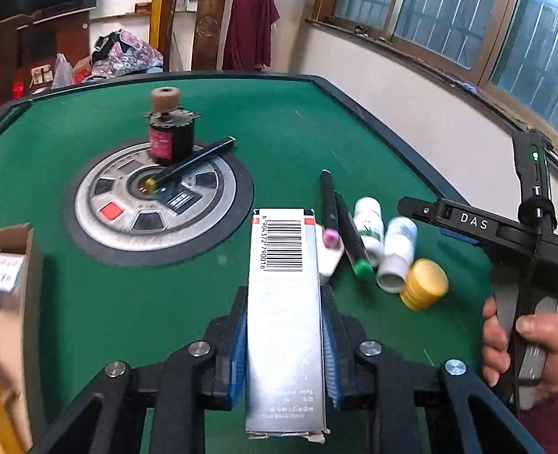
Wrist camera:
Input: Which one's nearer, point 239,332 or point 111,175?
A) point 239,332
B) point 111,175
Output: A
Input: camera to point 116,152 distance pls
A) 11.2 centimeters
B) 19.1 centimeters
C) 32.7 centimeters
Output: C
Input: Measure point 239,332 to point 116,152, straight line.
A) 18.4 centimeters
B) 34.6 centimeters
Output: B
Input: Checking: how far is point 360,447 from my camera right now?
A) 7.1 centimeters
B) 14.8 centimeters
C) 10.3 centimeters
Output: B
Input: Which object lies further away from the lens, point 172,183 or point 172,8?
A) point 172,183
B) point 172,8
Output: B
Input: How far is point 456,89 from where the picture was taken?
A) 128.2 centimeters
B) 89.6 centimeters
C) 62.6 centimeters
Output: B
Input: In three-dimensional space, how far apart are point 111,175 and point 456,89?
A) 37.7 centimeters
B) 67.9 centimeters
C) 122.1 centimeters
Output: C
